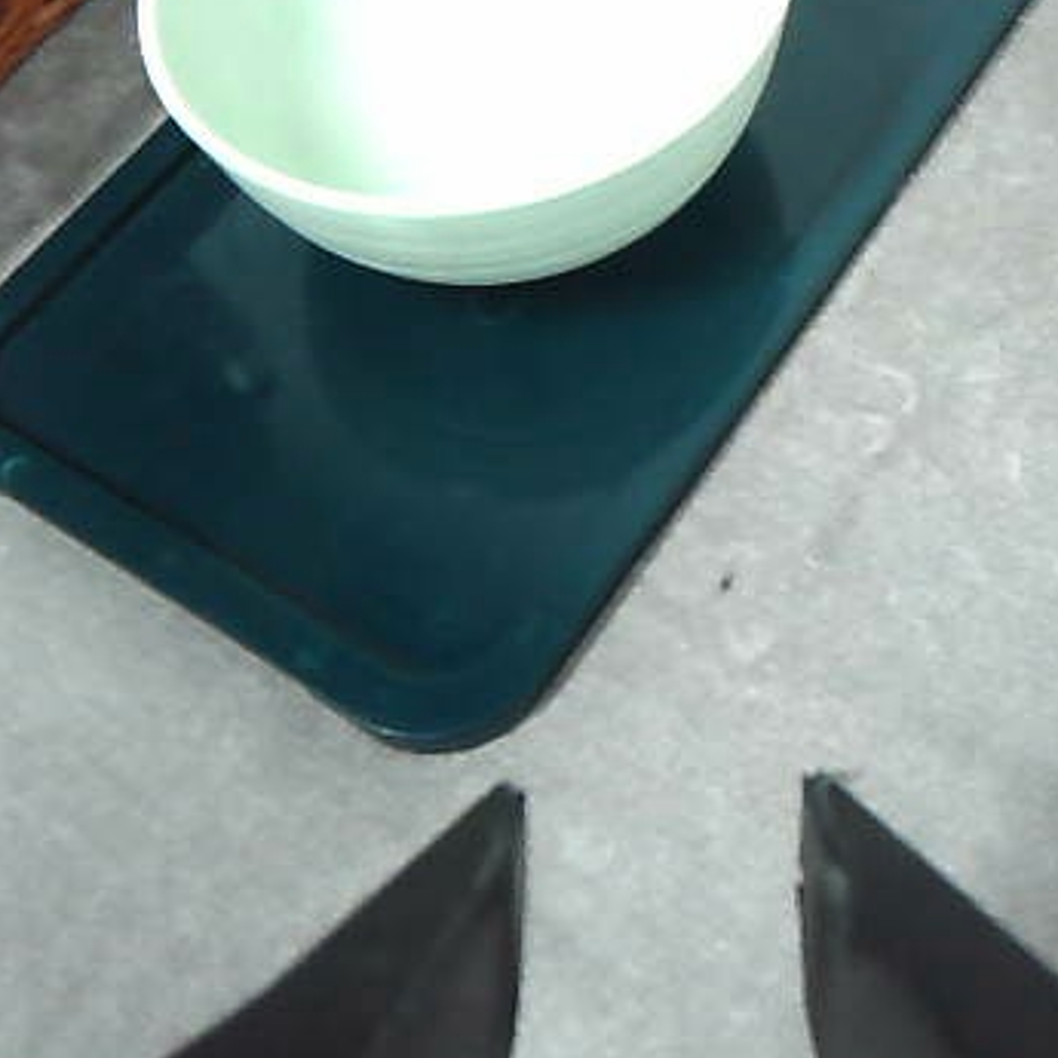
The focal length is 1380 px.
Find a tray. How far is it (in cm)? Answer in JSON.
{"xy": [397, 483], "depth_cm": 29.2}
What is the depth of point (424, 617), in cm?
27.7
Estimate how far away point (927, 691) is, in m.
0.27
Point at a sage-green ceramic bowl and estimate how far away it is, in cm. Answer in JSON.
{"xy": [464, 4], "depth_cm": 33.3}
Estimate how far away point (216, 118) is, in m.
0.28
